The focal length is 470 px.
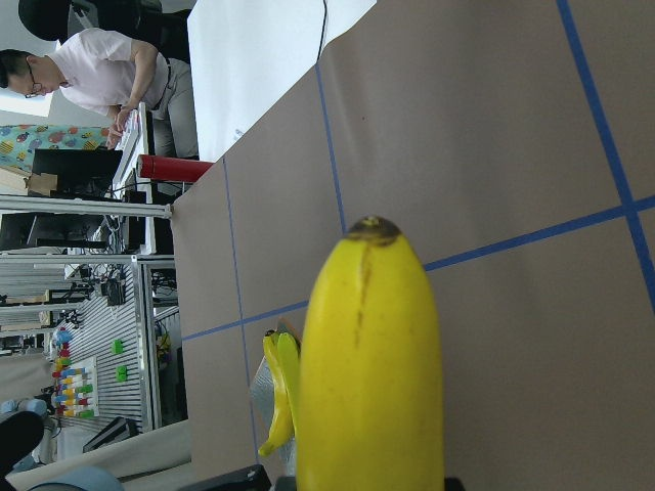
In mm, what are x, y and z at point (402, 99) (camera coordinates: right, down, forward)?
(104, -199, 653)

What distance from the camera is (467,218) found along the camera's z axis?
1.857 feet

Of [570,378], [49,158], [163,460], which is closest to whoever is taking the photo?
[570,378]

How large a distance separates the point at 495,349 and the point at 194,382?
0.967 m

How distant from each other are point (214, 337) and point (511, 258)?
2.774ft

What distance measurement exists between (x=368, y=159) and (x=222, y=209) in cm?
53.7

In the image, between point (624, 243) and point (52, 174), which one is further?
point (52, 174)

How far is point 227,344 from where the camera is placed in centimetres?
111.5

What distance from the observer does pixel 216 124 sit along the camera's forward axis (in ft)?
4.709

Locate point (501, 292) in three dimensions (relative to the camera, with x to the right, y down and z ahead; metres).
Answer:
(0.195, 0.054, 0.528)

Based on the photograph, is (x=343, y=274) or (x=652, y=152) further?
(x=652, y=152)

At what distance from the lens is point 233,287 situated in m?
1.091

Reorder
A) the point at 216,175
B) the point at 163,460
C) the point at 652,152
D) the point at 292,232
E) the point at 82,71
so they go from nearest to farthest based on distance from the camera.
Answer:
the point at 652,152 → the point at 292,232 → the point at 216,175 → the point at 163,460 → the point at 82,71

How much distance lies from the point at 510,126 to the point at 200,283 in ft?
3.090

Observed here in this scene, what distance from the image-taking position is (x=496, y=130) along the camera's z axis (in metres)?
0.533

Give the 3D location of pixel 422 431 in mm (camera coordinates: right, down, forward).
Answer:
(23, 46, 116)

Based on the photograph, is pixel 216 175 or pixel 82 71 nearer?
pixel 216 175

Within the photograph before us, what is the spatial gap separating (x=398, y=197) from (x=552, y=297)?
250mm

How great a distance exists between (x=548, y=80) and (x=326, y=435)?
0.481 meters

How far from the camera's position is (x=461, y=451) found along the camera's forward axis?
22.54 inches

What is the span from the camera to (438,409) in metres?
0.122

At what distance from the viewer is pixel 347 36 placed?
0.752 meters

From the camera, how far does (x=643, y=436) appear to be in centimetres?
41.4
